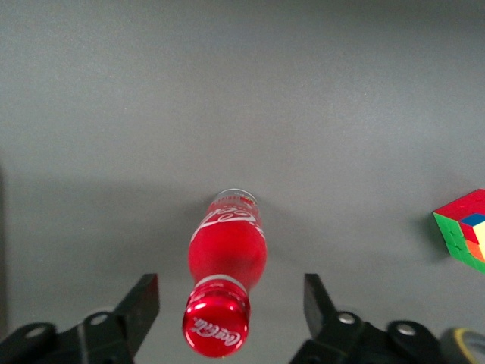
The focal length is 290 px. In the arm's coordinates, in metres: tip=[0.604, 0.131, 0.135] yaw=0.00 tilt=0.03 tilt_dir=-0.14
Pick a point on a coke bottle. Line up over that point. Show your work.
Coke bottle: pixel (226, 254)
Where the gripper would land: (227, 282)
Error right in the picture ~ -0.001 m
Error up in the picture ~ 0.014 m
Picture right, in the arm's axes = (cos(yaw), sin(yaw)) = (cos(0.00), sin(0.00)) = (1.000, 0.000)
Picture up, in the arm's axes = (-sin(yaw), cos(yaw)) = (0.000, 1.000)
Move = error right * picture right + error up * picture up = -0.001 * (1.000, 0.000) + 0.014 * (0.000, 1.000) = (-0.001, 0.014) m
Goal = tip + move = (0.604, 0.131) + (-0.001, 0.014) = (0.603, 0.145) m
Length of the move = sqrt((-0.001)**2 + 0.014**2) = 0.014 m
Lined up to begin with (within 0.02 m)? 0.014 < 0.02, so yes
